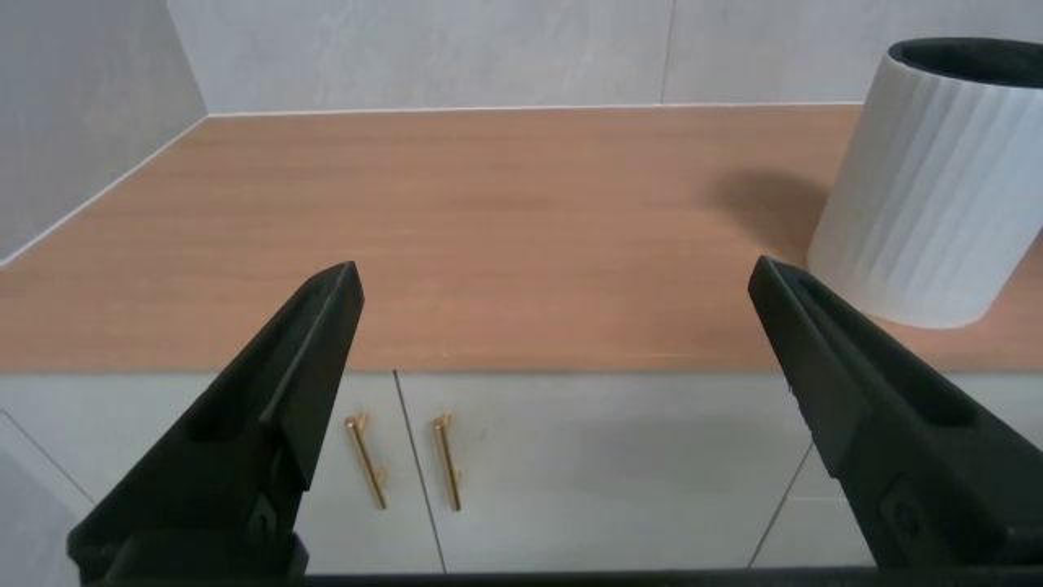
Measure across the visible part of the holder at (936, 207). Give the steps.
Actual size ≈ 23.6 cm
Opposite edges: (893, 322), (1000, 40)
Size in the image = √((1000 − 893)² + (322 − 40)²) = 302 px
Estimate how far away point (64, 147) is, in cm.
61.9
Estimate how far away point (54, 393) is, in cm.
49.1
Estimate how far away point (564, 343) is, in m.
0.432
